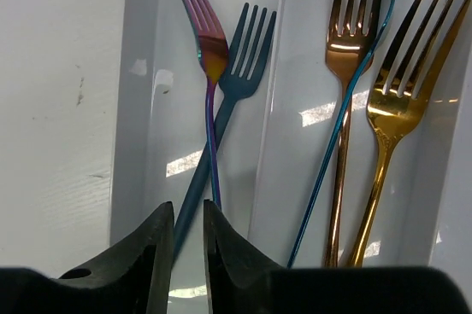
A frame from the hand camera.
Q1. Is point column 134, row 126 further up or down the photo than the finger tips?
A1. up

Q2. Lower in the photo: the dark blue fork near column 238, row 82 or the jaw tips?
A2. the jaw tips

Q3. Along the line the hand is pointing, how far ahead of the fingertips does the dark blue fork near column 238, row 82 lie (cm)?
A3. 7.5

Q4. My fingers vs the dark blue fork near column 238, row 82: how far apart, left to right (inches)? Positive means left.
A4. -1.1

